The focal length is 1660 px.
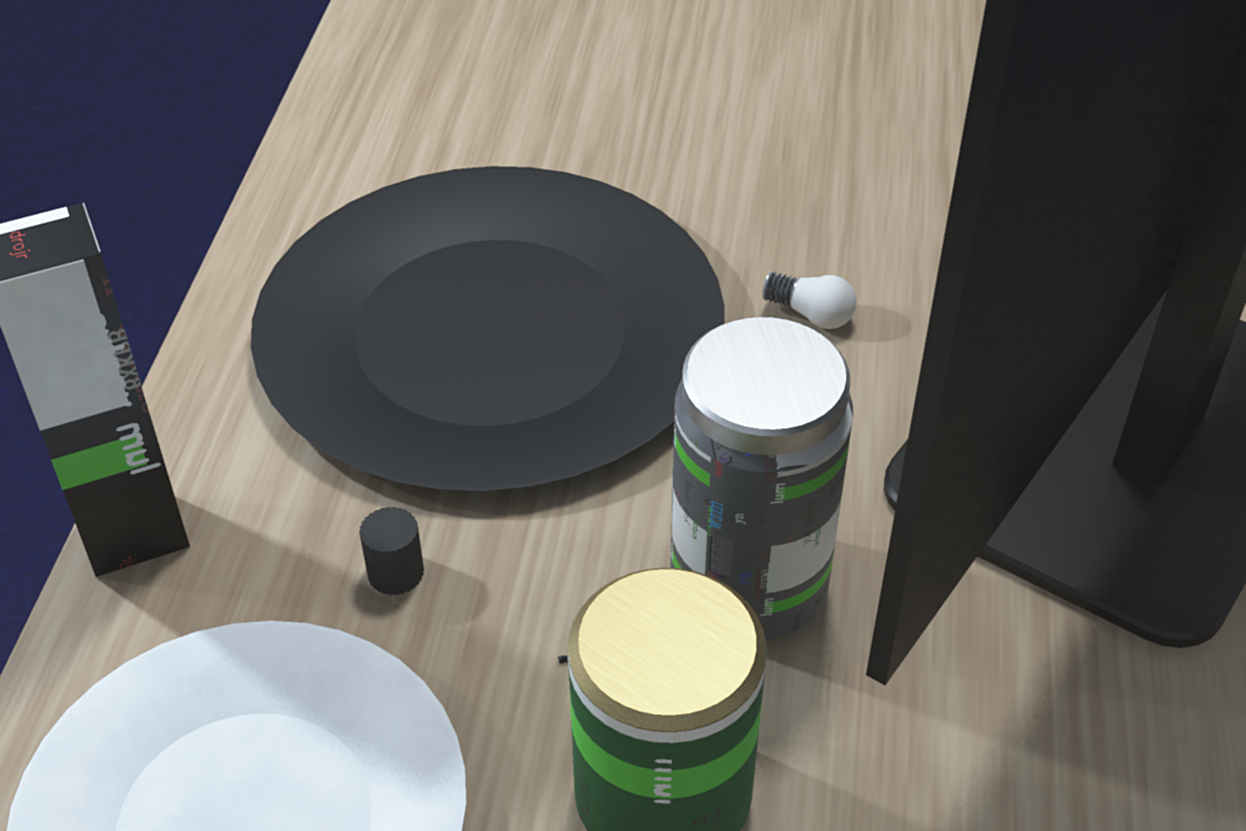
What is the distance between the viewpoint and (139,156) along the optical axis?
6.939 feet

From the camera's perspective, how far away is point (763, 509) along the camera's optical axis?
2.222 feet

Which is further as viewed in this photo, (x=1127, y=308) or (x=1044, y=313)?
(x=1127, y=308)

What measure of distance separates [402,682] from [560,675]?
7.1 cm

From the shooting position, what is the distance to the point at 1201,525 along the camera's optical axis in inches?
30.80

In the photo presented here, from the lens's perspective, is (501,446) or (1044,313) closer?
(1044,313)

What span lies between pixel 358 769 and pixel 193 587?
13.3 cm

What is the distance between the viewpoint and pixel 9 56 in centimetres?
226.8

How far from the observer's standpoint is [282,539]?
2.596 ft

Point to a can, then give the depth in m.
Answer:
(665,704), 0.596 m

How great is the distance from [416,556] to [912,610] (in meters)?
0.268

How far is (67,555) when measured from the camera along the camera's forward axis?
78.5cm

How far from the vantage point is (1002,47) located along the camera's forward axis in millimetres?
398

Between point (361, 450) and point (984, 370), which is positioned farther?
point (361, 450)

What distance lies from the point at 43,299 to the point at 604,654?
26.4cm

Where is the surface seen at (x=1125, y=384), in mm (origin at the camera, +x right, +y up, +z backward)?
(257, 16, -847)

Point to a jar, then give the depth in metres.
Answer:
[761, 465], 0.661 metres

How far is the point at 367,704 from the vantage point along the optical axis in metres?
0.714

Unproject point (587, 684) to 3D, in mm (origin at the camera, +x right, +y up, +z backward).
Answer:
(-13, -98, -604)
